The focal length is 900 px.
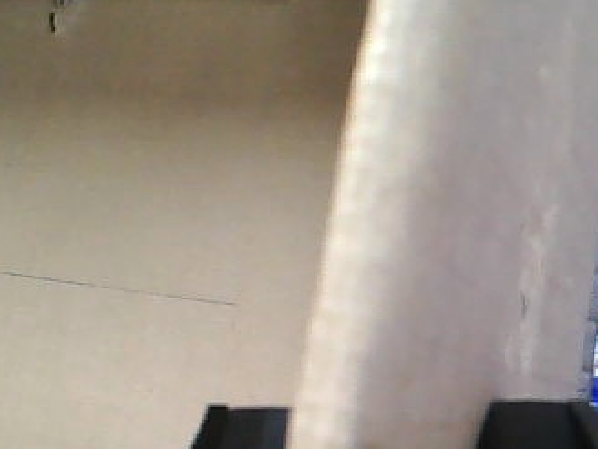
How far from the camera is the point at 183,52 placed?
389 millimetres

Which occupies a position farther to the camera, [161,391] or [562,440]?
[161,391]

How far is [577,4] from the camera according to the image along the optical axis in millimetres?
140

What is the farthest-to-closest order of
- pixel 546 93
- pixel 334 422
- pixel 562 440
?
pixel 546 93 > pixel 562 440 > pixel 334 422

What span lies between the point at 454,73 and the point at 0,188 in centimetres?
35.6

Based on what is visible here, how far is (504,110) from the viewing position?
10.4 cm

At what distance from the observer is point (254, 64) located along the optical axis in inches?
14.73

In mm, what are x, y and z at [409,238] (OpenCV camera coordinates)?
(10, 1, 84)

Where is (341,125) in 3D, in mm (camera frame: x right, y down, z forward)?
(17, -39, 354)

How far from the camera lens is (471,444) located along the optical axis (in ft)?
0.333

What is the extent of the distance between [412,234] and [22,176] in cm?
35.1

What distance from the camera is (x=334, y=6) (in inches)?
14.34

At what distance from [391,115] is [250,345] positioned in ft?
0.898

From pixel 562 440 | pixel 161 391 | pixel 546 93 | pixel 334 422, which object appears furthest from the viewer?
pixel 161 391

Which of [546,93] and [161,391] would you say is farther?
[161,391]

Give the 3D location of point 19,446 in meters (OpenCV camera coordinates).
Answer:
(-0.111, 0.089, 0.380)

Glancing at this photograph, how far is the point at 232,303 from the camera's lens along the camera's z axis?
0.357 meters

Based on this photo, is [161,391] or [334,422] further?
[161,391]

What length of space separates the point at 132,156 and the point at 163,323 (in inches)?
2.89

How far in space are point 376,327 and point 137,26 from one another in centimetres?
34.4

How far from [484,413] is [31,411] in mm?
309

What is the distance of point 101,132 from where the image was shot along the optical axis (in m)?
0.398

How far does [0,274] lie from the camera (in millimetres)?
403
